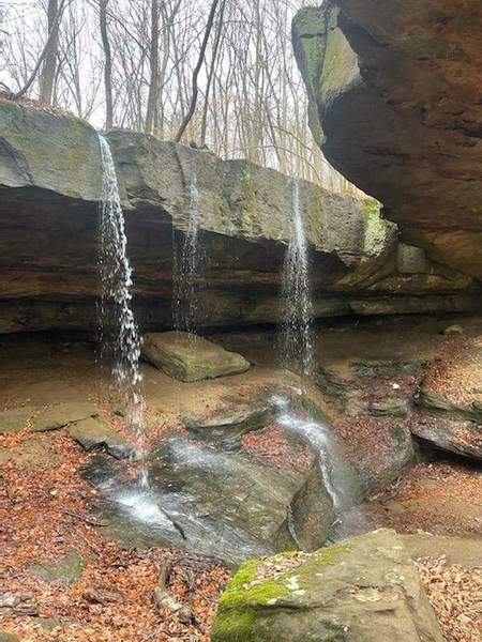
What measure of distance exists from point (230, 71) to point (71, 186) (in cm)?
1493

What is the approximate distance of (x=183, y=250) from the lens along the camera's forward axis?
30.8 feet

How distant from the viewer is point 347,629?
2646mm

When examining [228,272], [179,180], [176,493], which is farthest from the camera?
[228,272]

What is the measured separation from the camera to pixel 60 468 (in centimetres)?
663

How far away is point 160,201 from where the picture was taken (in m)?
7.95

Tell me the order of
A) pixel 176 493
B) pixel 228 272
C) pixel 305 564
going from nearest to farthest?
1. pixel 305 564
2. pixel 176 493
3. pixel 228 272

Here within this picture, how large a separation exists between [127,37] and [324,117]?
578 inches

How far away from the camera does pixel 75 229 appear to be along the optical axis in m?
8.08

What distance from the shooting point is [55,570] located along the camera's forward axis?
14.3 ft

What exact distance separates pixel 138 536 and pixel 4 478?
80.7 inches

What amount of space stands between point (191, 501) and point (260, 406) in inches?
129

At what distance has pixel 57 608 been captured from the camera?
378cm

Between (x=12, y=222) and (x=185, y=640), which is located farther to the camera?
(x=12, y=222)

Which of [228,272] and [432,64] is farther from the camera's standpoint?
[228,272]

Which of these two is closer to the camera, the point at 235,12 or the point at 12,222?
the point at 12,222

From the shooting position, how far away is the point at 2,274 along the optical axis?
8.89 meters

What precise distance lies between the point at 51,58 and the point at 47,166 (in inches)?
264

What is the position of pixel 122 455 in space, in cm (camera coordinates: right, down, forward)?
(-180, 205, 725)

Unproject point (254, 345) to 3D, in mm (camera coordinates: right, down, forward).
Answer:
(377, 679, 13391)

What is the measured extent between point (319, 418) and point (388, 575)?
7119 mm

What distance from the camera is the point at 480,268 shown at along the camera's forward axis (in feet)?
40.7

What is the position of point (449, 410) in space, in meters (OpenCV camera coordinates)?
(4.48, 1.92, 10.23)
